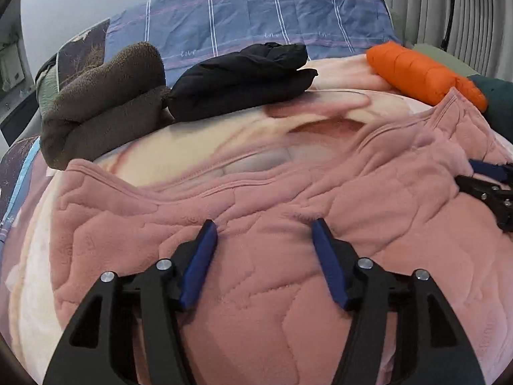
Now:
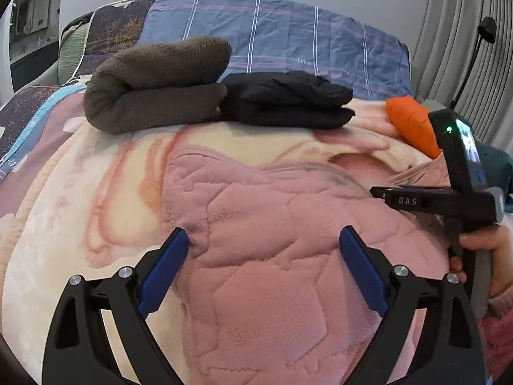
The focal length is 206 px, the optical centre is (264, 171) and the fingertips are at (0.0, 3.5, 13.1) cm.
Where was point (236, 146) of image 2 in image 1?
[172, 151]
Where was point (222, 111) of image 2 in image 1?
[171, 114]
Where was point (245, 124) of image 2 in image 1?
[189, 121]
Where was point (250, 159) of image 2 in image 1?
[181, 163]
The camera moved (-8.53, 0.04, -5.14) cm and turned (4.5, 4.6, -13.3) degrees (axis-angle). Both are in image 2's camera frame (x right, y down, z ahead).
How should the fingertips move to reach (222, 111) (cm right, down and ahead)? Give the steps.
Same point in image 1: (171, 114)
Lens distortion: too large to triangulate
Estimated depth ≈ 33.5 cm
Right of the camera ≈ -7.1 cm
Down from the camera ≈ -10.2 cm
From the fingertips = (right, down, depth) − fingertips = (-7.1, -10.2, 33.5) − (0.0, 3.5, 13.1) = (-7.1, -13.7, 20.4) cm
Would closing now pinch that exact spot? no
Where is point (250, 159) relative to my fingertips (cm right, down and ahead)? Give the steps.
Same point in image 1: (181, 163)
Lens distortion: small
Without the rotation = (181, 163) rotated by (-4.5, -4.6, 13.3) degrees = (164, 158)
Shift in x = 164 − 250 = -86 px
Pixels from centre = 164 − 264 = -100 px
Depth = (focal length × move right − pixels from centre × move ahead) ÷ shift = (206 × (-8.53) − (-100) × (-5.14)) ÷ (-86) = (-1757.18 − 514) ÷ (-86) = -2271.18 ÷ (-86) = 26.4 cm
Right of the camera = (x − centre x) × depth ÷ focal length = (250 − 264) × 26.4 ÷ 206 = -1.8 cm
Down from the camera = (y − centre y) × depth ÷ focal length = (159 − 171) × 26.4 ÷ 206 = -1.5 cm
From the fingertips = (right, down, depth) − fingertips = (-1.8, -1.5, 26.4) − (0.0, 3.5, 13.1) = (-1.8, -5.0, 13.3) cm
Would closing now pinch that exact spot? no
